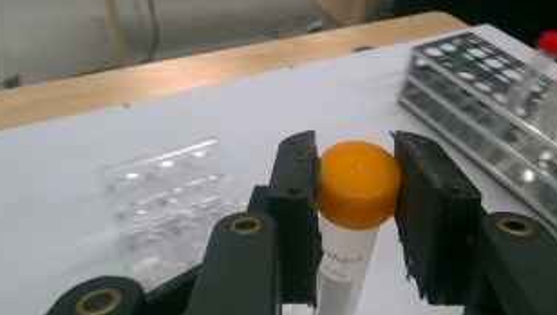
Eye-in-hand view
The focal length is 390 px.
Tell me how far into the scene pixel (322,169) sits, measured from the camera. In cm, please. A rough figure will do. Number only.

10

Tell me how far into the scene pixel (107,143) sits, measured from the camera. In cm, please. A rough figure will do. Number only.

38

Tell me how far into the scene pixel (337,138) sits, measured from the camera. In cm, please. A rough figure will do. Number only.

41

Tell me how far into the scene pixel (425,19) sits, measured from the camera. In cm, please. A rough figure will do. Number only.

69

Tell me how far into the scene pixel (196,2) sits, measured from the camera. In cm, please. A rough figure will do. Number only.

215

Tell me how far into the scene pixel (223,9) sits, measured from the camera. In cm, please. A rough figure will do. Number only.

212

